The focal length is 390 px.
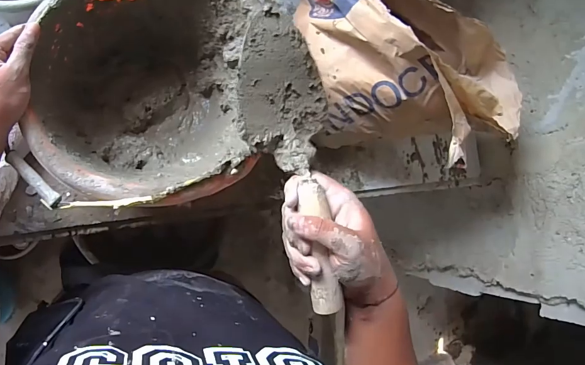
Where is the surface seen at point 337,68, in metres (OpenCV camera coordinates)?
(0.063, -0.150, 0.498)

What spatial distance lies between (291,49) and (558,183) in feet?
1.911

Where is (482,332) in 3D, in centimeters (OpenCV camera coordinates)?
(113.5, 79.6, 191.4)

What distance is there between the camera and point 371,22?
1.386ft

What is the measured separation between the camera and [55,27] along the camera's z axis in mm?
345

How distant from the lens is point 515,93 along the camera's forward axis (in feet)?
1.773

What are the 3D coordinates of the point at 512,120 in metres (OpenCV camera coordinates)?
(0.352, -0.103, 0.535)

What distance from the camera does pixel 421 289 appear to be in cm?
179.8

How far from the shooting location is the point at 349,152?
2.170 ft

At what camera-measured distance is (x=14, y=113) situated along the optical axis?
0.955ft

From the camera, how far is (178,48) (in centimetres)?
53.7

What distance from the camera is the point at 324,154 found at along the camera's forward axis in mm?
640

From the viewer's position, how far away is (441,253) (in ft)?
3.119

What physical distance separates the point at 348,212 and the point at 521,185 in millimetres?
558
